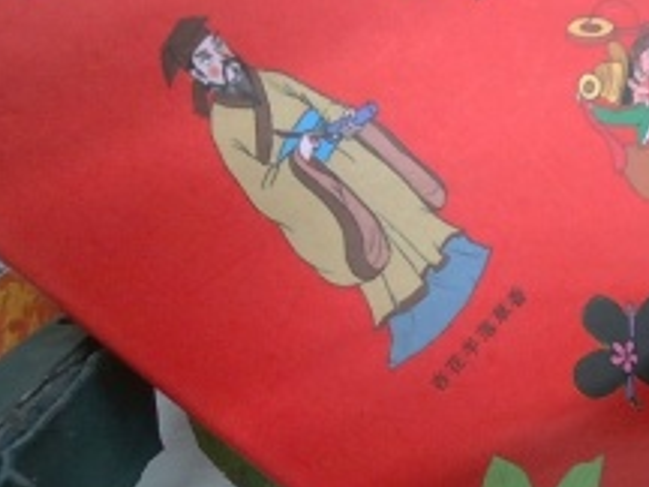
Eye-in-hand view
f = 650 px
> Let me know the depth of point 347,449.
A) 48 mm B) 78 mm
B
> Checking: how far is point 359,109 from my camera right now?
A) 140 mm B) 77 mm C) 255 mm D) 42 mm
B
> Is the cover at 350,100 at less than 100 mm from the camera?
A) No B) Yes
B
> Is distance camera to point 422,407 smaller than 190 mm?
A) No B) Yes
B
